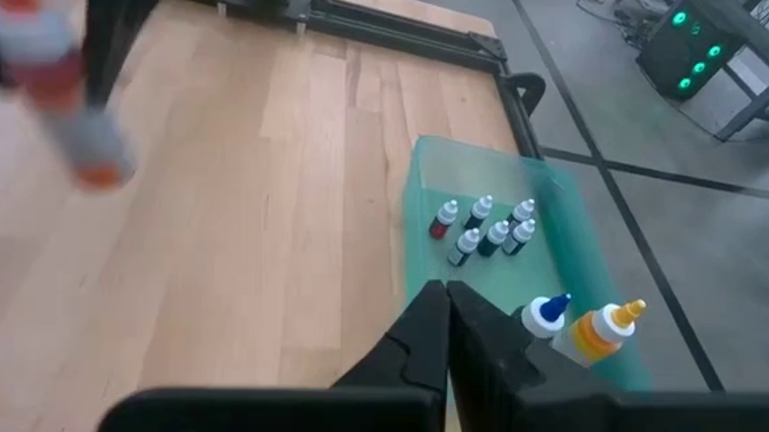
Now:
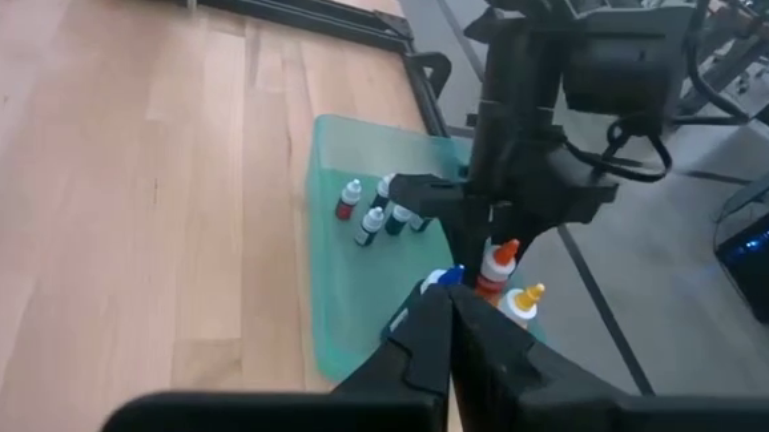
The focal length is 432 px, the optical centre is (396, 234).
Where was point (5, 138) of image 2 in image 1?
[147, 153]
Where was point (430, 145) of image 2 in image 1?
[523, 167]
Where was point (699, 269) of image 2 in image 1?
out of view
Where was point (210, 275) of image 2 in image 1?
[313, 286]
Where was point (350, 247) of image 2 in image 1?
[444, 267]
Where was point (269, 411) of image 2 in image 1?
on the gripper
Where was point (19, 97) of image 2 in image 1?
[158, 116]
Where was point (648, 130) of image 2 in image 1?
moved
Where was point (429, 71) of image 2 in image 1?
[522, 91]
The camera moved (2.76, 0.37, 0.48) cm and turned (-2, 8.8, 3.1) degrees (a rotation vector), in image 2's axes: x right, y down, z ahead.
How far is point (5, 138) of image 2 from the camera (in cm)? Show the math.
In image 1: (147, 153)
Lens distortion: small
Corrected for the turn = (147, 153) rotated by (2, -8.8, -3.1) degrees = (42, 144)
Disparity in x = 42 - 5 = 37 px
Pixels from centre = 42 - 396 = -354 px
Depth = (focal length * move right - pixels from centre * move ahead) / disparity = (432 * 2.76 - (-354) * 0.48) / 37 = (1192.32 - (-169.92)) / 37 = 1362.24 / 37 = 36.8 cm
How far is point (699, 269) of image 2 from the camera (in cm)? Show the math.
In image 1: out of view, so can't triangulate
Depth by eye ~ 236.0 cm
